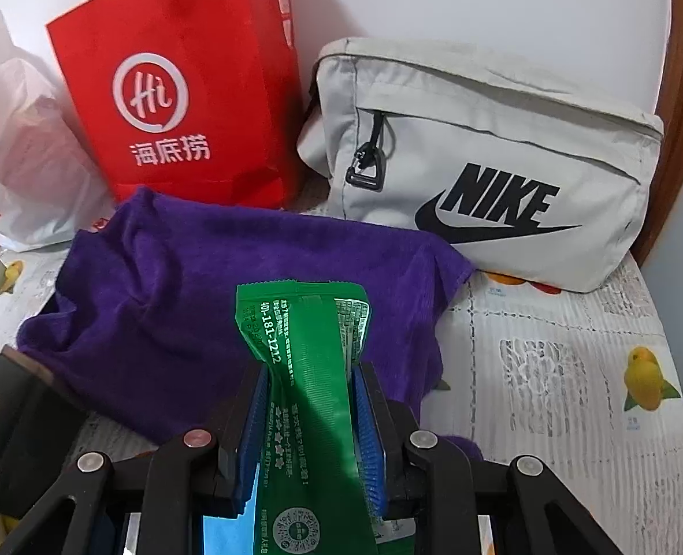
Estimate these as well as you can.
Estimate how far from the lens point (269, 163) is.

32.0 centimetres.

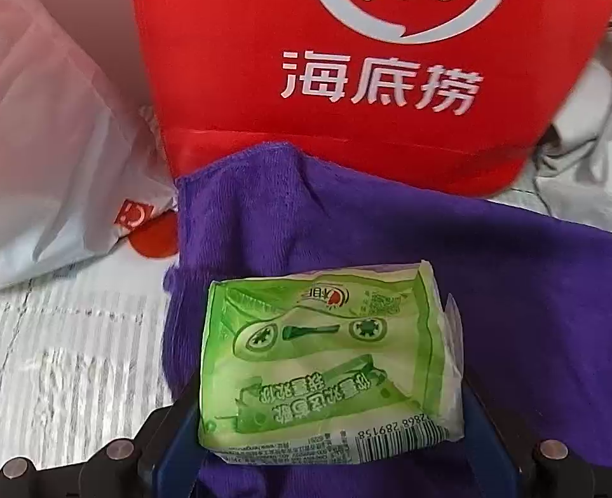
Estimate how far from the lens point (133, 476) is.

6.6 centimetres.

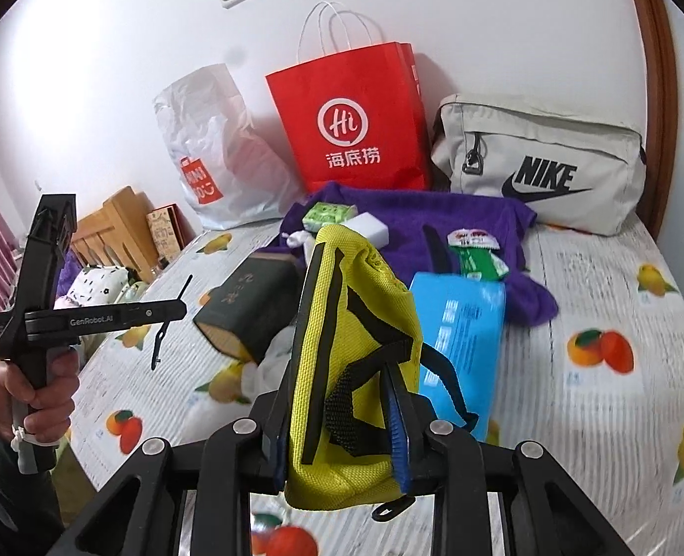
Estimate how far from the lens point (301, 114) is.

46.1 centimetres.

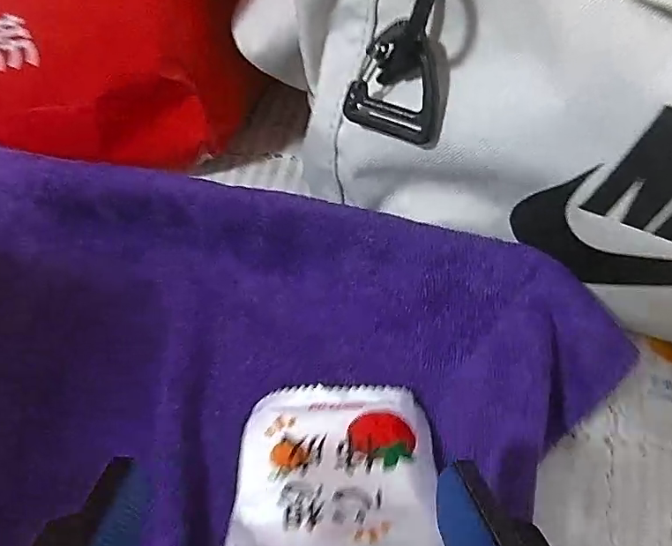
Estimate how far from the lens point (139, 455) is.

17.4 centimetres.

